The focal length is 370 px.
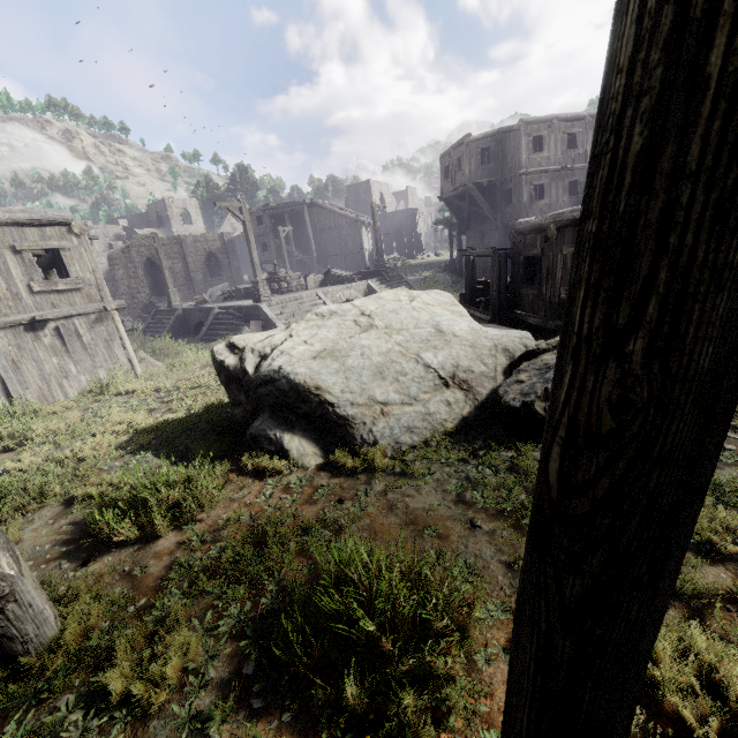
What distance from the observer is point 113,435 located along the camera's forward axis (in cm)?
798

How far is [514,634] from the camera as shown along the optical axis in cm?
155

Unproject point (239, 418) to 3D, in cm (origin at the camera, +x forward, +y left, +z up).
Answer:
(714, 251, -95)

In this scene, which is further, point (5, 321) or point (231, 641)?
point (5, 321)

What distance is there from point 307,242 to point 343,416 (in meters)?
39.7

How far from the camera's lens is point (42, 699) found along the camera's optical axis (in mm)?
3086

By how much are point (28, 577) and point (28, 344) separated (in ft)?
35.9

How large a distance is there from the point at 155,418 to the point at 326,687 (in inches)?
315

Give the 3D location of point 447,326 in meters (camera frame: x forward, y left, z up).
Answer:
(7.74, -1.66, 0.88)

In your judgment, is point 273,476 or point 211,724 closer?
point 211,724

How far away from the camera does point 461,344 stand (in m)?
7.31

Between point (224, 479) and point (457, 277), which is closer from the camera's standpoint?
point (224, 479)

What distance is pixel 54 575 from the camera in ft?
14.6

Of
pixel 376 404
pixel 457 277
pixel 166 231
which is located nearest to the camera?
pixel 376 404

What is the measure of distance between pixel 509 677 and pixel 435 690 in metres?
1.47

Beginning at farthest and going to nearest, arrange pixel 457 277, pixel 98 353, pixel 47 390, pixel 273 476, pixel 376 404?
1. pixel 457 277
2. pixel 98 353
3. pixel 47 390
4. pixel 376 404
5. pixel 273 476

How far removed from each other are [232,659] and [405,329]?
19.6ft

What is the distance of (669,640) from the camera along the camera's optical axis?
2.79 metres

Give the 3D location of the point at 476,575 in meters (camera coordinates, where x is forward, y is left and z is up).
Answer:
(3.65, -1.07, -2.05)

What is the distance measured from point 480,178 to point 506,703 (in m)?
27.9

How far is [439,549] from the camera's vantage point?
396 cm

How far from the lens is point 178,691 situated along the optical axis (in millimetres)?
3000

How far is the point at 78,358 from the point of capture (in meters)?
12.0
